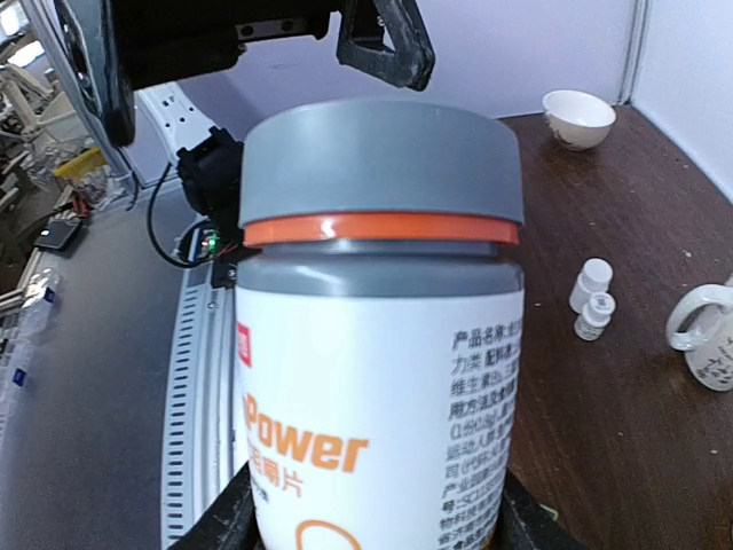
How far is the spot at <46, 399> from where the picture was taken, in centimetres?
39.2 centimetres

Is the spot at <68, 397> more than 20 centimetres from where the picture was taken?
yes

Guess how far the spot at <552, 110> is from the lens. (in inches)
20.7 inches

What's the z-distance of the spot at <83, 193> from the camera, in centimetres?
67.0 centimetres

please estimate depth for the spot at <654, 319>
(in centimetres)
34.6 centimetres

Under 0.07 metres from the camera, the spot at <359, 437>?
yes

